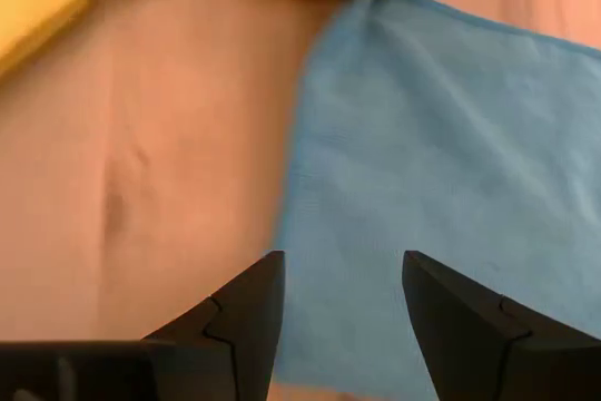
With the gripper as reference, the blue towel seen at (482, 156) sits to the right.
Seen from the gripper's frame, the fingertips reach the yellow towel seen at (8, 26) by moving 125 mm to the left, 70 mm up and 52 mm forward.
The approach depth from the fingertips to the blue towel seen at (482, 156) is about 92 mm.
